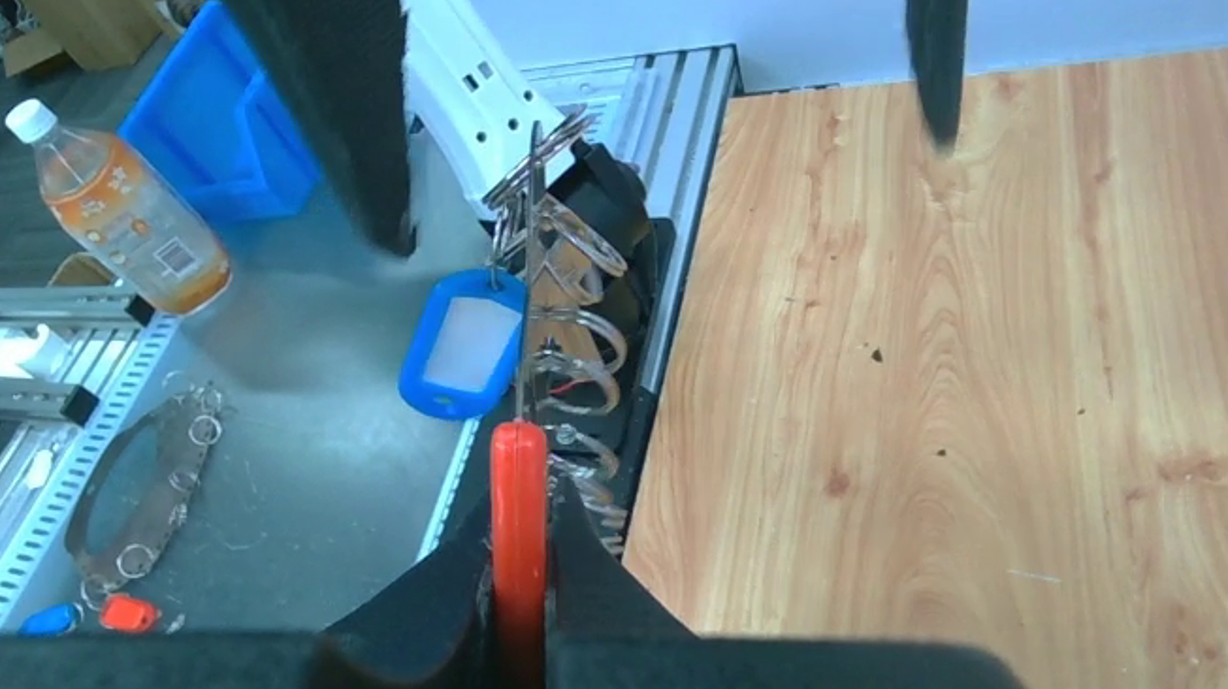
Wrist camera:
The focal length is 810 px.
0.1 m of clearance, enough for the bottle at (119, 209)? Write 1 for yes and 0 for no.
1
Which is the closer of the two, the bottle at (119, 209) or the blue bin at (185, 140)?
bottle
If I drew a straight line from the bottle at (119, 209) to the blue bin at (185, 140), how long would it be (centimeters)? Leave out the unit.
18.1
